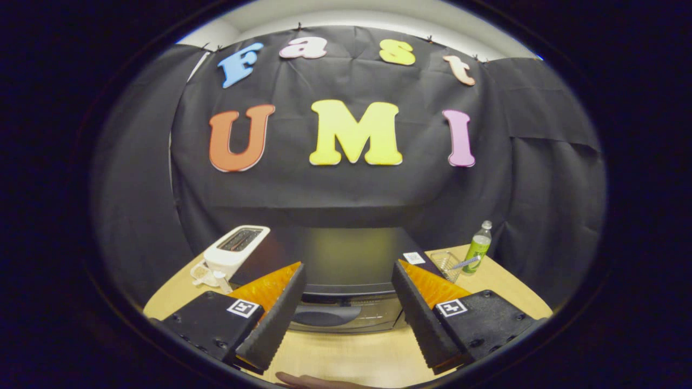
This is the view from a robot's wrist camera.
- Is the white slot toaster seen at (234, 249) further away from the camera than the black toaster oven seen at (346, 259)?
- Yes
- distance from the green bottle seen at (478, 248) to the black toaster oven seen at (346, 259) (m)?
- 0.386m
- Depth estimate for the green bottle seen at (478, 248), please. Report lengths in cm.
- 39.1cm
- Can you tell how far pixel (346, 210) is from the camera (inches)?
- 25.7in
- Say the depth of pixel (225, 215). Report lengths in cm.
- 62.3cm
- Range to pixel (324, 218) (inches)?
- 25.7in
